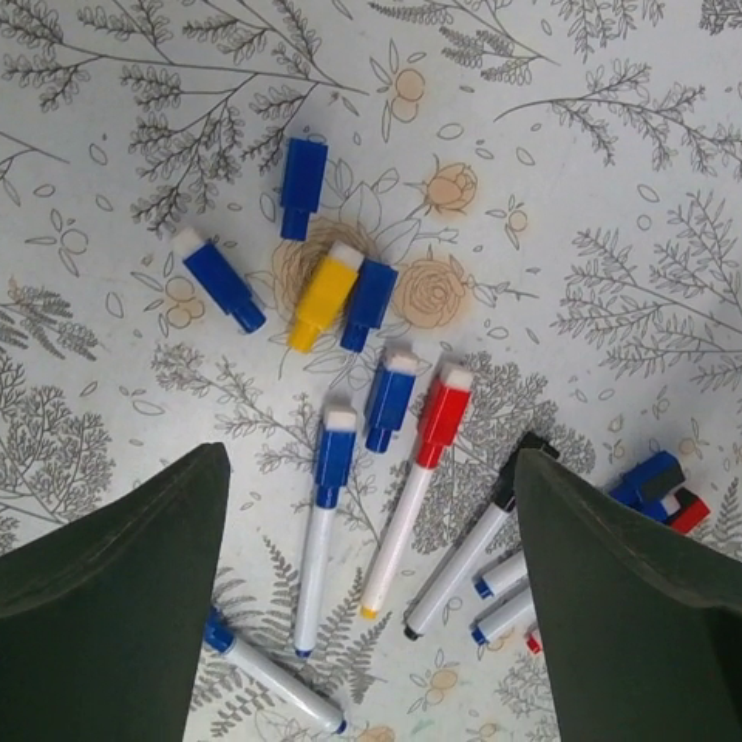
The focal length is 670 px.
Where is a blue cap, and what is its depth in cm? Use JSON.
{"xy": [374, 285], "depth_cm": 23.5}
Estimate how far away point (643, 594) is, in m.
0.078
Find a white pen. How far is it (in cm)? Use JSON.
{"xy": [224, 642], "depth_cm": 26.7}
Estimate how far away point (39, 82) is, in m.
0.204
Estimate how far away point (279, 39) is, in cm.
21.6
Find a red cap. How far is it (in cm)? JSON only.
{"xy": [452, 387], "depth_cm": 25.4}
